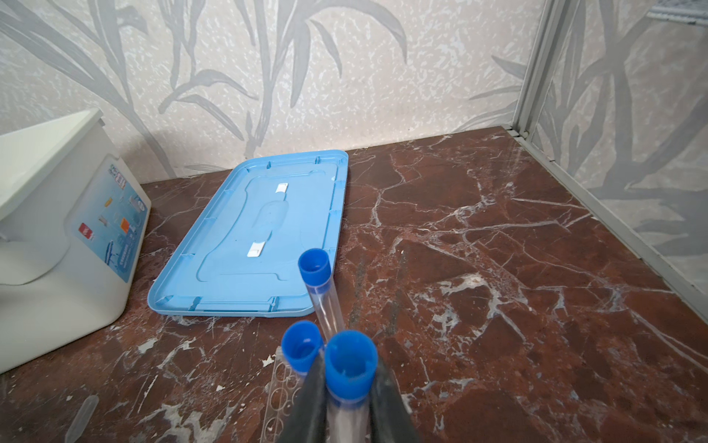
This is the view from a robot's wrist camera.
If the photo is revealed on screen with an upward wipe, which of the blue cap at 350,351 or the blue lid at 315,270 shows up first?
(A) the blue cap
(B) the blue lid
A
If a portrait-mode effect kept the foreground crisp and blurred the background, which of the blue cap at 350,351 or the blue lid would end up blurrier?
(A) the blue cap
(B) the blue lid
B
If the camera may only move in a straight line, which of the blue lid or the blue cap at 350,351 is the longer trip to bump?
(A) the blue cap
(B) the blue lid
B
